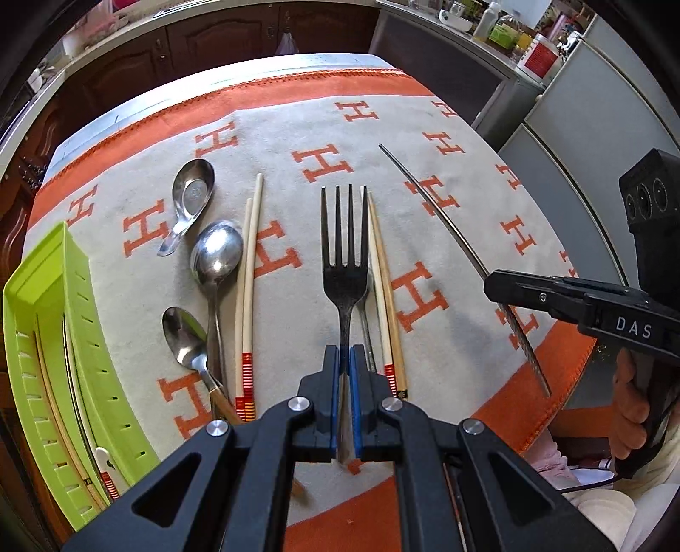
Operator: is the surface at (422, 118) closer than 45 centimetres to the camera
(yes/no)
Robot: Yes
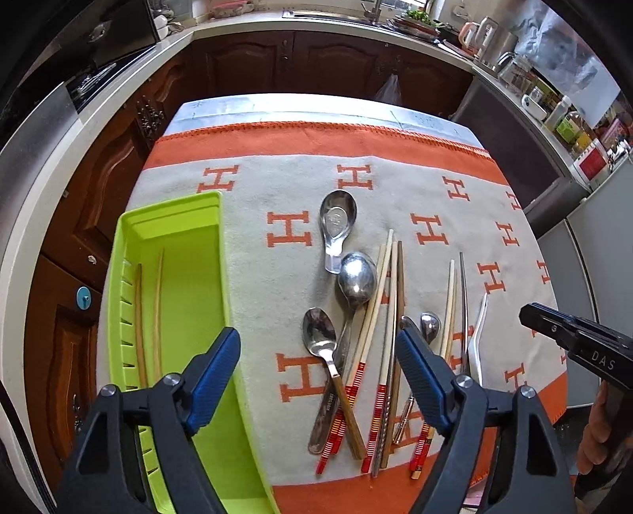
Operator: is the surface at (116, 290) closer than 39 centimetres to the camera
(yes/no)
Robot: Yes
